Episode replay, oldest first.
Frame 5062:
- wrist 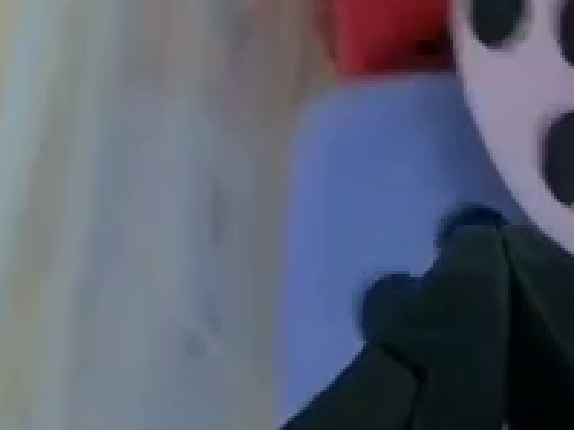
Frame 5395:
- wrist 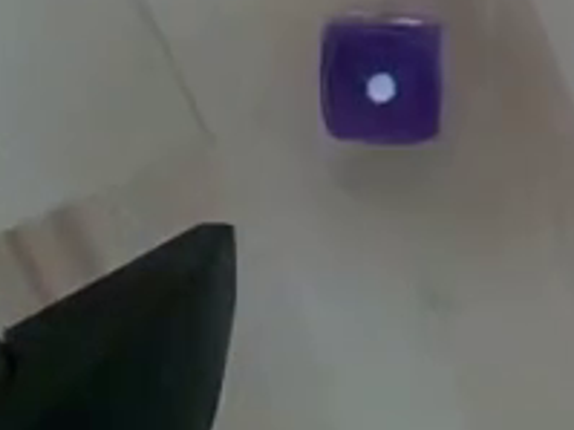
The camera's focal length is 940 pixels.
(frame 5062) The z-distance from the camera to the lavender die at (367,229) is 19.4 cm.
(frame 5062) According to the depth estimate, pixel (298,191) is 20.0 cm from the camera.
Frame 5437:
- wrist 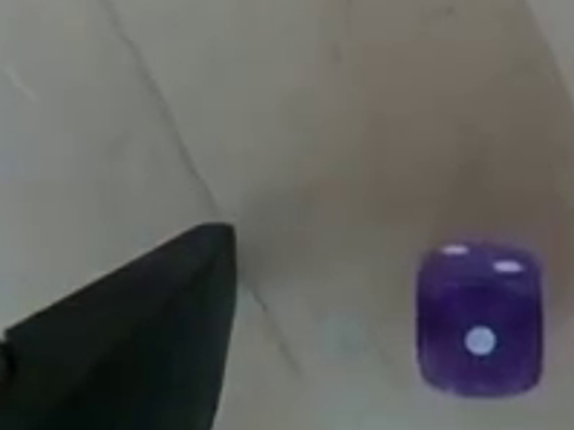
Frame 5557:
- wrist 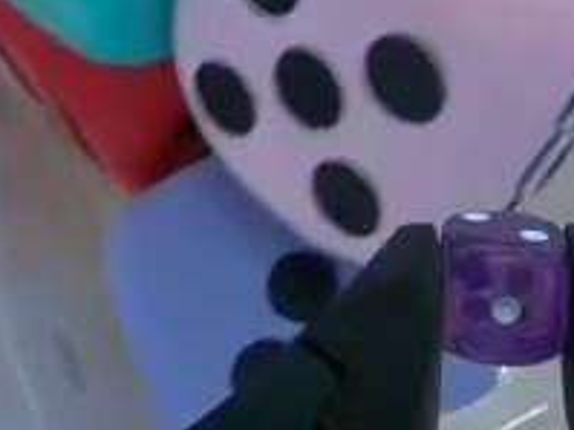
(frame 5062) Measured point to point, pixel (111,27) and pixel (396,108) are 13.5 cm apart.
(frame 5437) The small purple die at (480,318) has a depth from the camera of 9.8 cm.
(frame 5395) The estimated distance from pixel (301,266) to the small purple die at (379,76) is 3.3 cm.
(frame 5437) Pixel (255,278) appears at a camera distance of 11.6 cm.
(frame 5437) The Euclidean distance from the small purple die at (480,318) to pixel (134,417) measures 3.6 cm.
